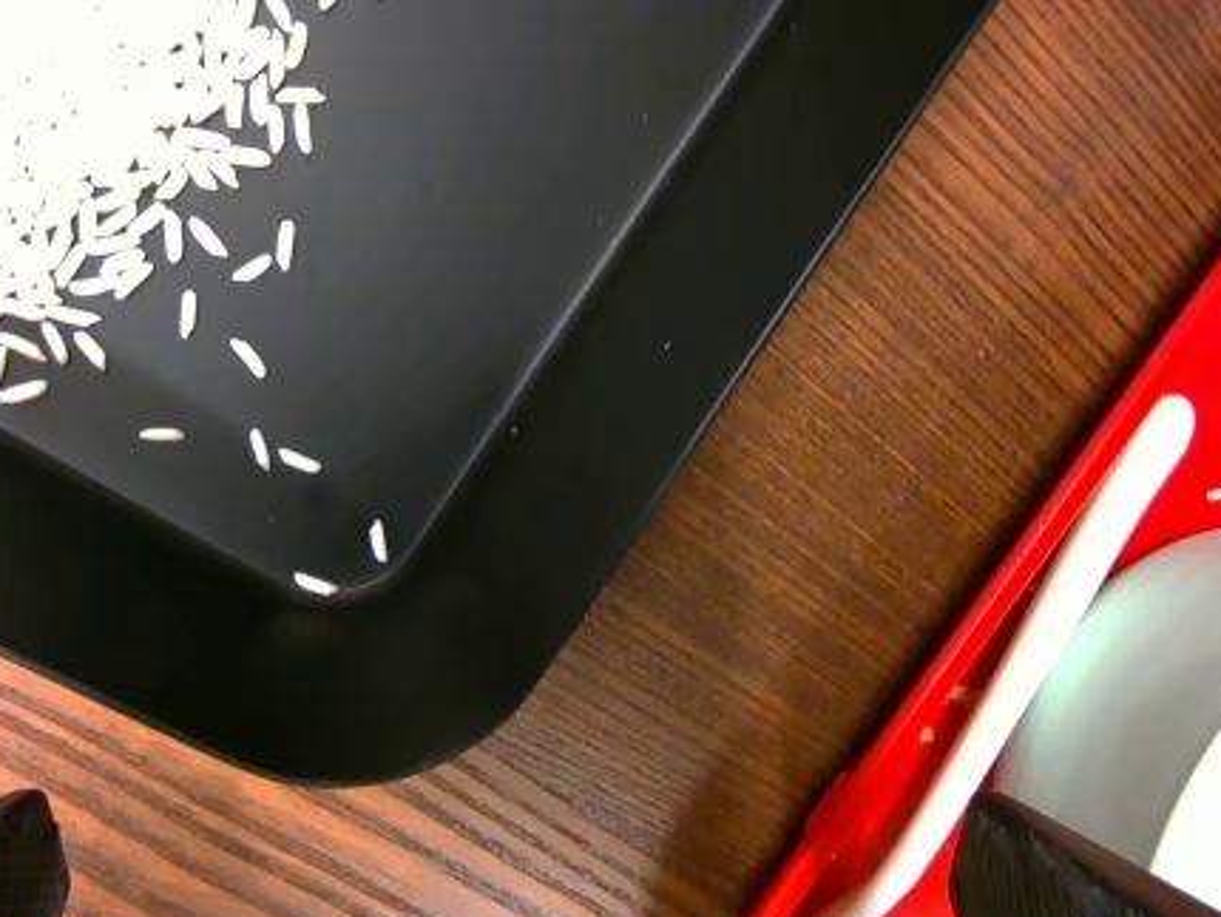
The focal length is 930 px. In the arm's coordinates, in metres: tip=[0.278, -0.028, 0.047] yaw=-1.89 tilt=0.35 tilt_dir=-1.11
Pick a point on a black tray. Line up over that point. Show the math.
Black tray: at (333, 694)
Where the gripper would land: (475, 767)
Gap right in the picture ≈ -0.015 m
Gap up in the picture ≈ 0.002 m
Picture right, in the arm's axes = (cos(yaw), sin(yaw)) = (cos(-1.89), sin(-1.89)) = (-0.314, -0.949)
Picture up, in the arm's axes = (-sin(yaw), cos(yaw)) = (0.949, -0.314)
Move = gap right × picture right + gap up × picture up = -0.015 × (-0.314, -0.949) + 0.002 × (0.949, -0.314) = (0.007, 0.014) m
New position = tip + move = (0.278, -0.028) + (0.007, 0.014) = (0.285, -0.014) m
Distance to move = √(0.007² + 0.014²) = 0.016 m
Lined up before the move (within 0.02 m)? 0.016 < 0.02, so yes
